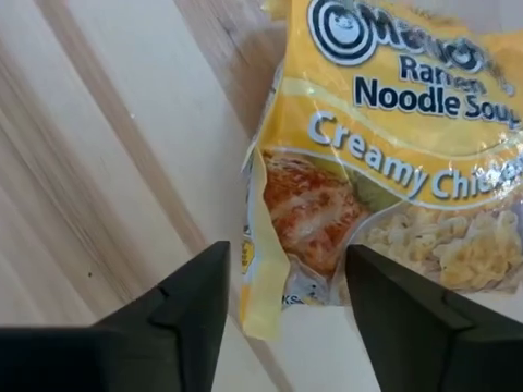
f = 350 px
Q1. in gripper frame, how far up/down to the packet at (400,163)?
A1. 2.8 cm up

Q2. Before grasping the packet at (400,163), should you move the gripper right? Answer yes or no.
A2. yes

